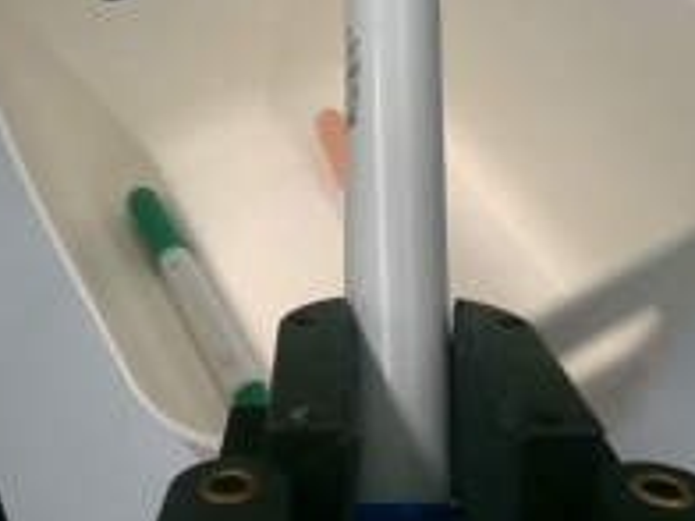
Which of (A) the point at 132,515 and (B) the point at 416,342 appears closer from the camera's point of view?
(B) the point at 416,342

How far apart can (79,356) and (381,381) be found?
0.279m

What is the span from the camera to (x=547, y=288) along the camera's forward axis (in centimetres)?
33.1

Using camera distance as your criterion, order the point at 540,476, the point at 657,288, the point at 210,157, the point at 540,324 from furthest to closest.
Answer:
the point at 210,157
the point at 657,288
the point at 540,324
the point at 540,476

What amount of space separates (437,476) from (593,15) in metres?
0.213

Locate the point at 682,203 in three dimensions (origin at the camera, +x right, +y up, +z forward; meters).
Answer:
(0.110, 0.018, 0.259)

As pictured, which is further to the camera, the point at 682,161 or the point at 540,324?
the point at 682,161

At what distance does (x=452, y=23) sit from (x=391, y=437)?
287 millimetres

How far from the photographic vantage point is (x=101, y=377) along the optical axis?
1.105ft

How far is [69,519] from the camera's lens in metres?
0.301

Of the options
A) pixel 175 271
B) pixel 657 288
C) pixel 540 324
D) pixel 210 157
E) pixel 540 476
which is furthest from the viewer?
pixel 210 157

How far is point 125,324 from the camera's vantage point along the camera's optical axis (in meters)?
0.199

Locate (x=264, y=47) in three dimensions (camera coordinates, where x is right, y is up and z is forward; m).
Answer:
(-0.042, 0.107, 0.394)

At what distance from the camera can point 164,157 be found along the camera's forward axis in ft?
1.289

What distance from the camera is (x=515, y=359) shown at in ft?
0.277

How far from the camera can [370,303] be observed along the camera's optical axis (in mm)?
101

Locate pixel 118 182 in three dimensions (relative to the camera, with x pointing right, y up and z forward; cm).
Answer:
(-10.9, 3.7, 36.6)

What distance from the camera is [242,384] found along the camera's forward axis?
30.5cm

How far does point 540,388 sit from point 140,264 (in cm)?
28.2

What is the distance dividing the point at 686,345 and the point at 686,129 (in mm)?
112

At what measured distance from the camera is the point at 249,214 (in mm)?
373

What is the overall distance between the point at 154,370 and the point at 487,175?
222mm

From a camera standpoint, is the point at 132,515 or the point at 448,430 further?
the point at 132,515
